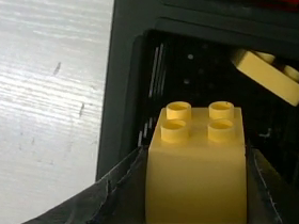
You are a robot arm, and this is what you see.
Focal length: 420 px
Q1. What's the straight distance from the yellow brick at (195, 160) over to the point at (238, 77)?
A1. 6.3in

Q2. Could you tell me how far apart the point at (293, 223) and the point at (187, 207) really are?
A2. 2.1in

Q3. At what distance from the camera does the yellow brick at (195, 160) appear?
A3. 5.1in

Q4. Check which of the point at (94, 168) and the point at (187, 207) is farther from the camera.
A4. The point at (94, 168)

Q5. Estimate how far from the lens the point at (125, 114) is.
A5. 7.4in

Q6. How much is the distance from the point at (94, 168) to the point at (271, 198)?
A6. 10.5in

